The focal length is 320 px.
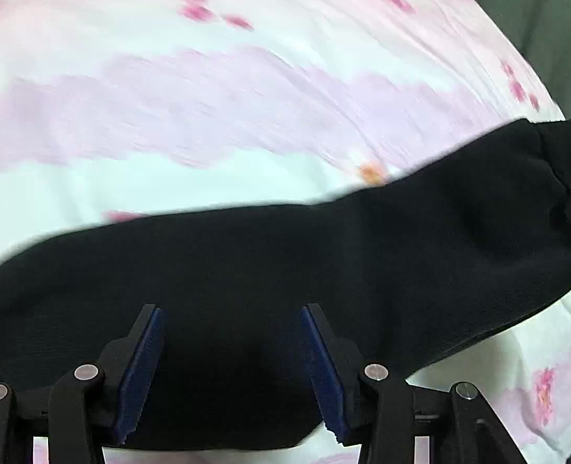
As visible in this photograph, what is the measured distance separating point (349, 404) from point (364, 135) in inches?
12.02

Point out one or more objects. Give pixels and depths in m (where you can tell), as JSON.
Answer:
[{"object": "black pants", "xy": [287, 273]}, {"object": "pink flowered bed", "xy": [183, 111], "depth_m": 0.279}]

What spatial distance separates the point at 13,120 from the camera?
238 mm

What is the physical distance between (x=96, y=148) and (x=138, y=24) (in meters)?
0.183

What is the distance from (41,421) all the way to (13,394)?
12 mm

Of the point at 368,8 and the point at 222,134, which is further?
the point at 368,8

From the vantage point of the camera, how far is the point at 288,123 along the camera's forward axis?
12.05 inches

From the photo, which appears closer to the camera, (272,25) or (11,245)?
(11,245)

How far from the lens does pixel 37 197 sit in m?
0.223

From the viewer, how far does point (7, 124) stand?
23.5 cm

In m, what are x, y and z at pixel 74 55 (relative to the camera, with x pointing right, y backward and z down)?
(-0.236, -0.274, -0.211)

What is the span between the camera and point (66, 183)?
235 millimetres

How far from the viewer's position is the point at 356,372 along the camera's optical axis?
0.273ft

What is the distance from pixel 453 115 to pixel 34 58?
1.796ft

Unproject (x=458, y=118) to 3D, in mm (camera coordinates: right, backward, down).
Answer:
(242, -375, -150)

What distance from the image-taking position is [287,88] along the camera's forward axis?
314mm

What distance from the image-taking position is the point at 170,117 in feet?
0.903

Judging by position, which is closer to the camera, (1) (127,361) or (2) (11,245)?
(1) (127,361)
